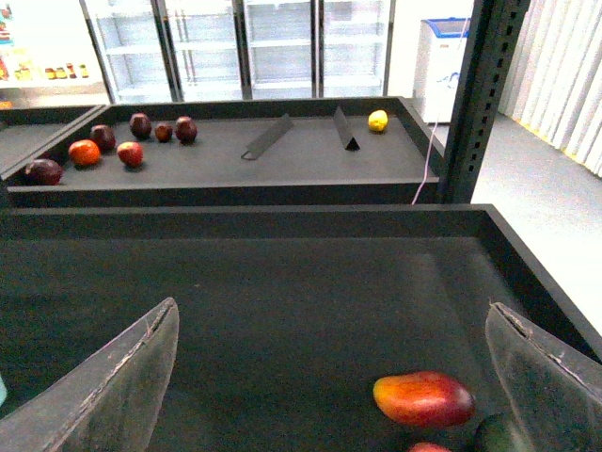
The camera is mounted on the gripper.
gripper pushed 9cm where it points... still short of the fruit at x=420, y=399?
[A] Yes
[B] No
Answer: A
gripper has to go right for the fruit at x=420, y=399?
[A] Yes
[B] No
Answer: A
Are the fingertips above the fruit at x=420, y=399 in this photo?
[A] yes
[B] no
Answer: A
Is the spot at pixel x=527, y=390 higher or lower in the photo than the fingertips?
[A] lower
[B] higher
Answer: A
